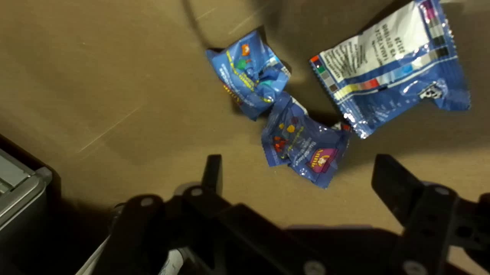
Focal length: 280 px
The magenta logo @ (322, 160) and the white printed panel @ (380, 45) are 4 inches apart.
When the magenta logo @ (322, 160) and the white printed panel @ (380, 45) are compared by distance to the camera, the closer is the white printed panel.
